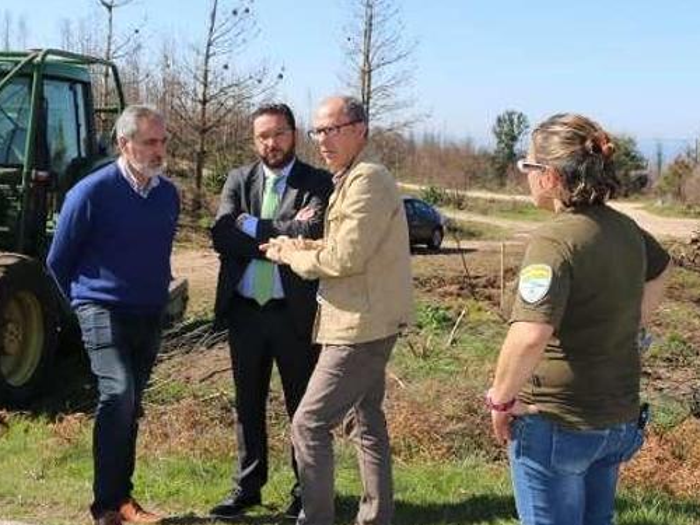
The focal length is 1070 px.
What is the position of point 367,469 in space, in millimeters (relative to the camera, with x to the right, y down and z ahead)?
(74, 911, 4773)

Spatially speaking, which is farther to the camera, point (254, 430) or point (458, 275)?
point (458, 275)

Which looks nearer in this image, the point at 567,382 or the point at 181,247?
the point at 567,382

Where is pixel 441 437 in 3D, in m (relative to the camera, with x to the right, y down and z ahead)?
(0.54, 1.03, 6.45)

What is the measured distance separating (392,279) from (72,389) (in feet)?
13.4

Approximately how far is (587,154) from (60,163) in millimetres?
5664

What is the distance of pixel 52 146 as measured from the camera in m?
7.88

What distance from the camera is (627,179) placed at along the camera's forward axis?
3587 millimetres

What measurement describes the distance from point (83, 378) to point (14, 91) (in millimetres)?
2220

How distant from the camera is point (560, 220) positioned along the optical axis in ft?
10.4

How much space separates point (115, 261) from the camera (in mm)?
4720

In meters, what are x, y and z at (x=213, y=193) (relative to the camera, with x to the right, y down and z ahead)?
(-3.28, -1.65, 25.60)

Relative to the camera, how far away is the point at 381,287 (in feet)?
14.5

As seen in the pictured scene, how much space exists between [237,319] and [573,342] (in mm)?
2228

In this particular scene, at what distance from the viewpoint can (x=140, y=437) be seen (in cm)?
655

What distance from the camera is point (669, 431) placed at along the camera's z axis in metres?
6.53

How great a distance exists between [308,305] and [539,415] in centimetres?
190

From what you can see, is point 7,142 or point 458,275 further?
point 458,275

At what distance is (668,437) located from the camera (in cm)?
640

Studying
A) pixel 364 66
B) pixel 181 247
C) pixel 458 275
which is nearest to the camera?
pixel 458 275

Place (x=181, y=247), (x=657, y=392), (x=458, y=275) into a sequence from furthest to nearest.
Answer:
(x=181, y=247) → (x=458, y=275) → (x=657, y=392)

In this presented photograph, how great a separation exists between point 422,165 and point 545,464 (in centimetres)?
4453

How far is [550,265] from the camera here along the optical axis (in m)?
3.05
